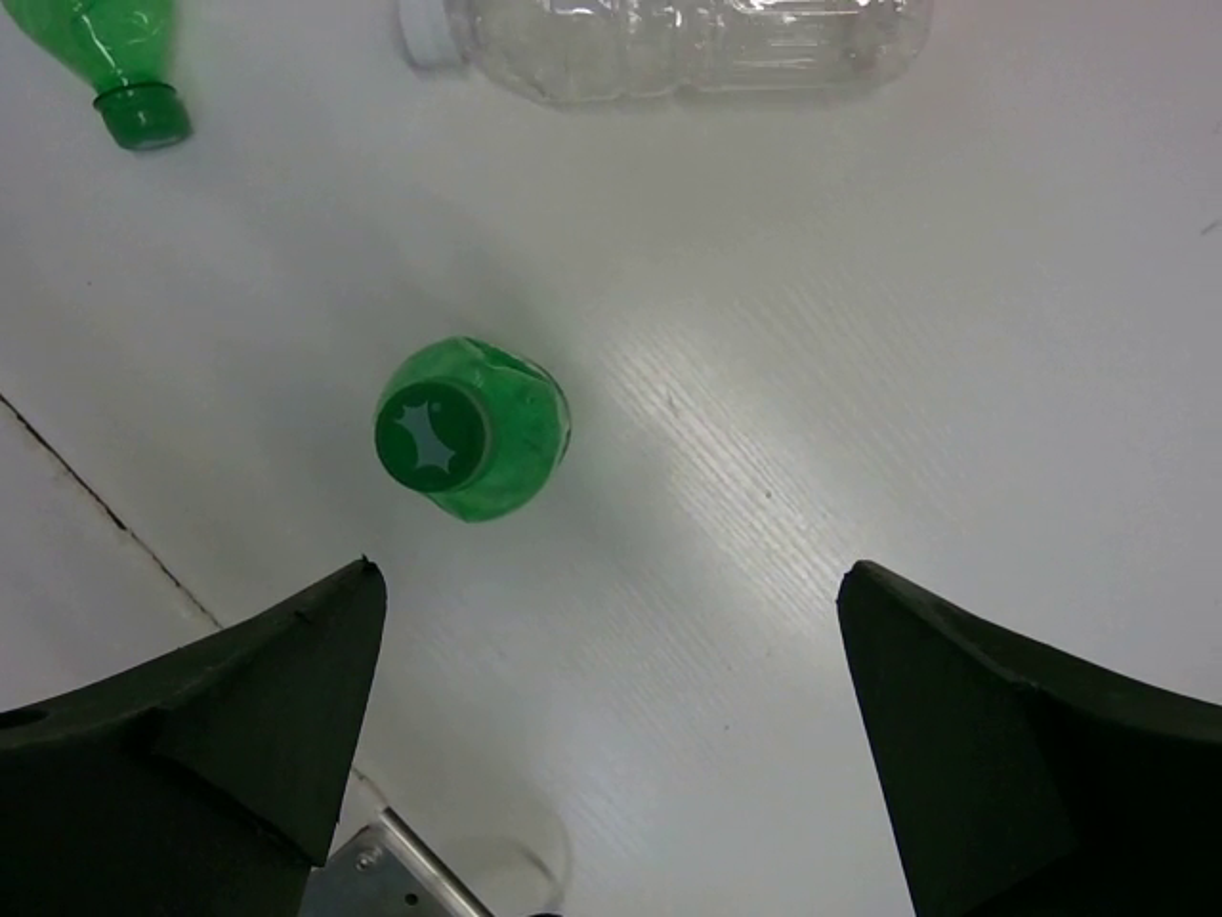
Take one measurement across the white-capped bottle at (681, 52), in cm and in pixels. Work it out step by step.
True size ~ 23.1 cm
Endpoints: (409, 52), (917, 52)
Size in the image = 917 - 409 = 508 px
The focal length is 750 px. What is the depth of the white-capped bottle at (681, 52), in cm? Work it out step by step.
Distance from the camera = focal length * true size / size in the image = 750 * 23.1 / 508 = 34.1 cm
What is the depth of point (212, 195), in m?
0.34
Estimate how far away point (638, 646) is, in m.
0.36
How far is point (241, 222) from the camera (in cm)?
33.8
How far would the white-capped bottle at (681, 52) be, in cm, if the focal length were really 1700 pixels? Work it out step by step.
Distance from the camera = focal length * true size / size in the image = 1700 * 23.1 / 508 = 77.3 cm
